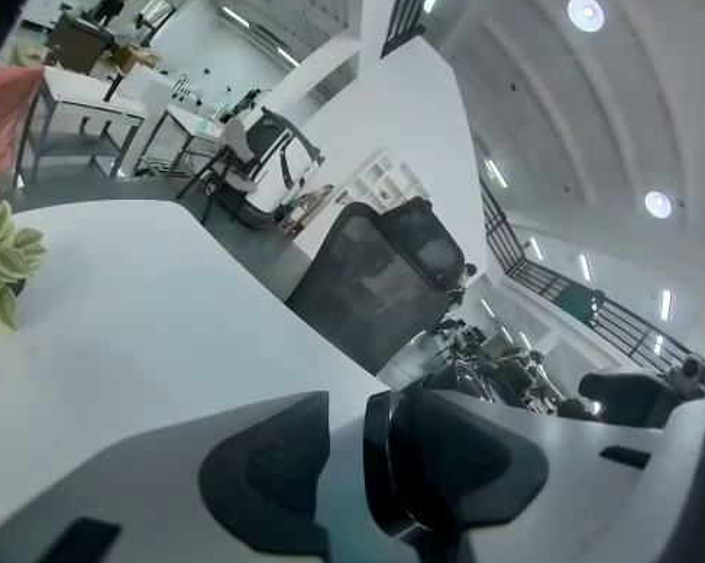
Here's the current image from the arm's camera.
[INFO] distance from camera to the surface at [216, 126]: 1.74 meters
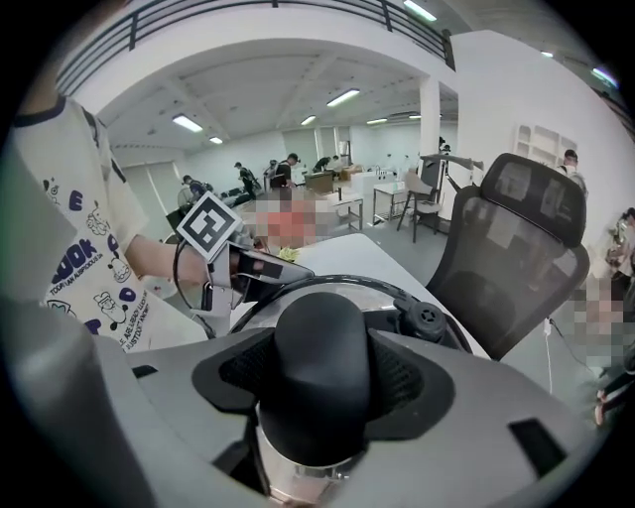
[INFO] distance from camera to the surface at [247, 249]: 0.17 meters
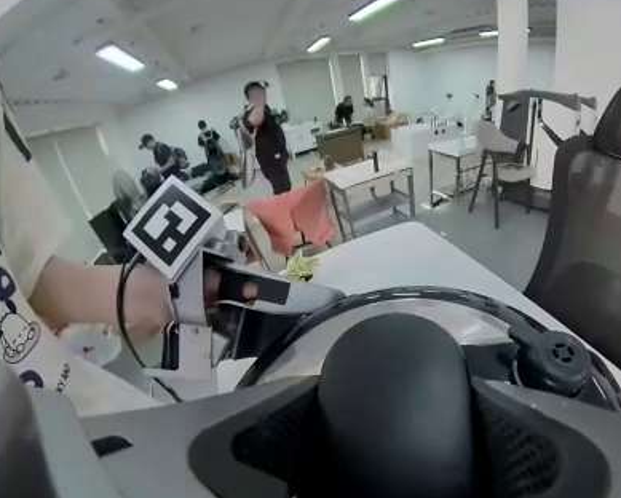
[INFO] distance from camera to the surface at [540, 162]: 1.41 meters
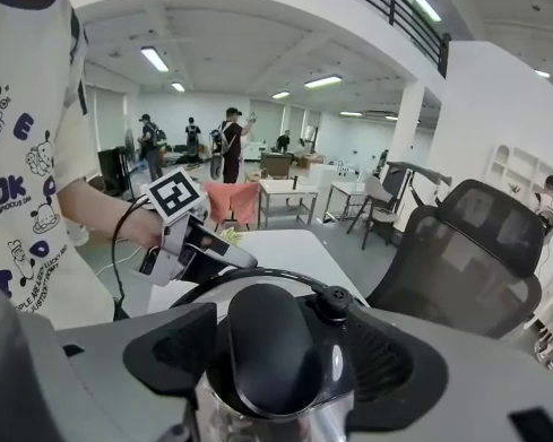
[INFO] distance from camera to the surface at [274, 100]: 5.32 meters
